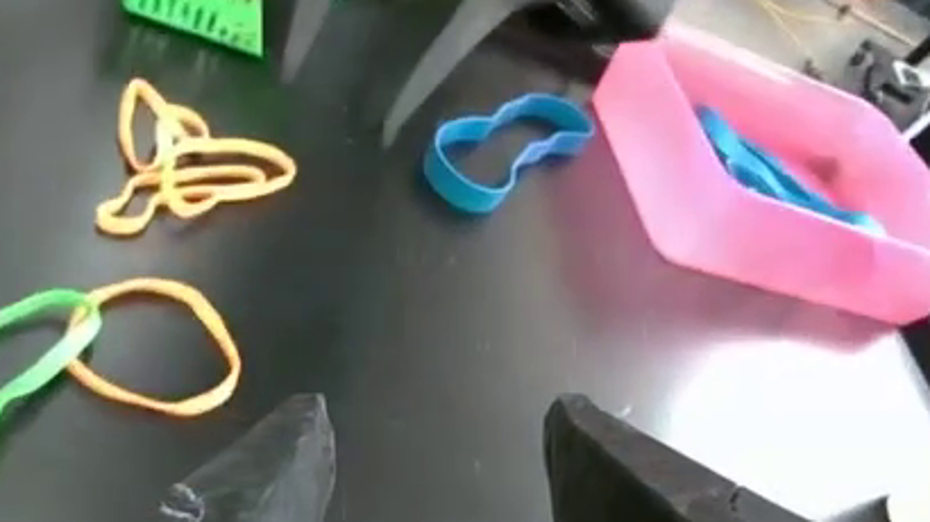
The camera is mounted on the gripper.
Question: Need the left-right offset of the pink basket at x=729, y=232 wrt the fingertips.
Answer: Right by 19.0 cm

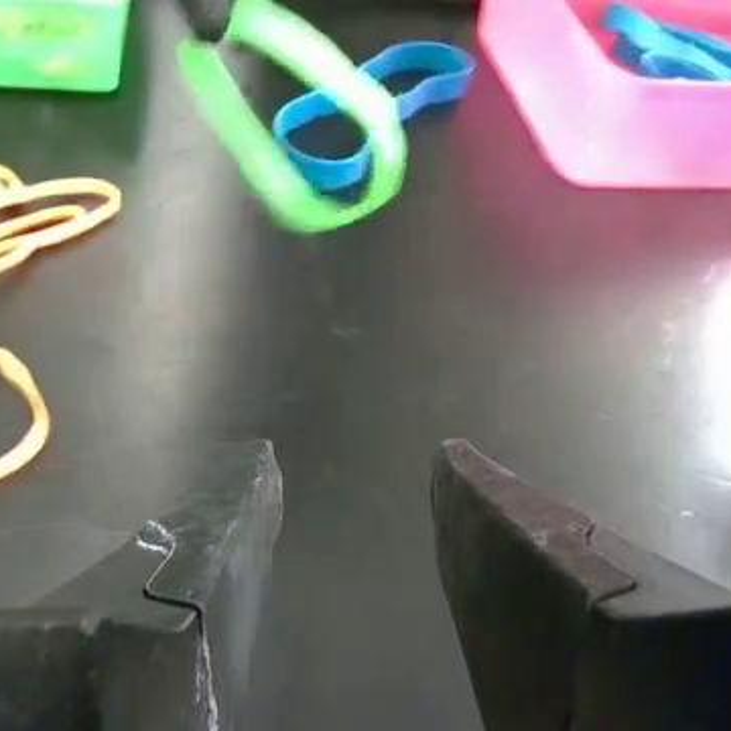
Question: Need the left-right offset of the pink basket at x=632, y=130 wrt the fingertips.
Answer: Right by 14.9 cm

